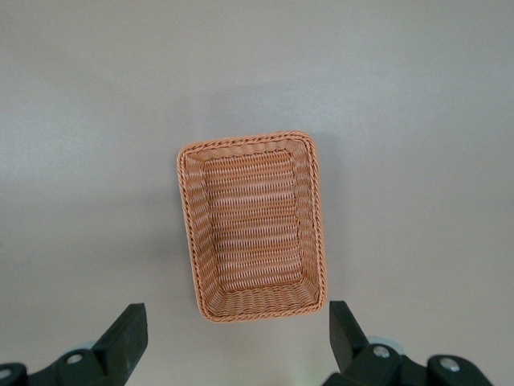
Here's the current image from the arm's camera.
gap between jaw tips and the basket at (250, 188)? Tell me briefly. From the fingertips, the distance to the basket at (250, 188) comes to 17.2 inches.
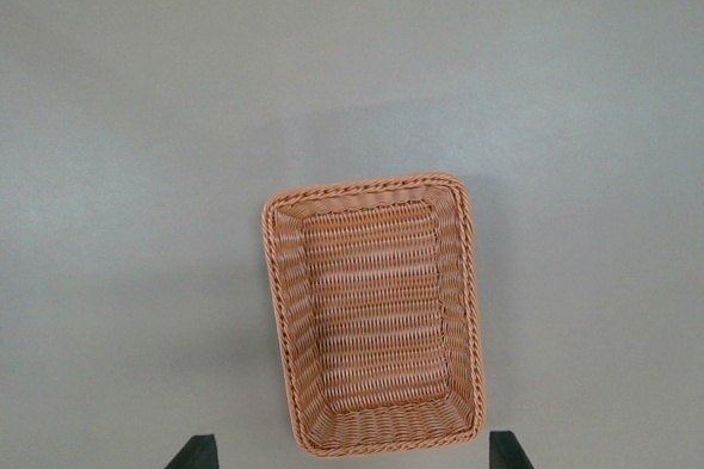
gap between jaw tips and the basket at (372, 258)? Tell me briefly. From the fingertips, the distance to the basket at (372, 258) comes to 17.2 inches.
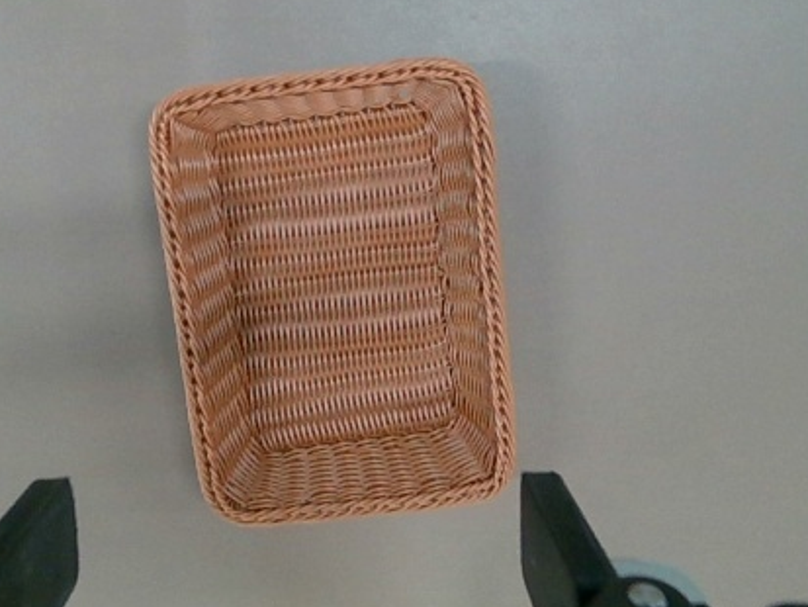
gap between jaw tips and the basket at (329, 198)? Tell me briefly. From the fingertips, the distance to the basket at (329, 198) comes to 17.2 inches.
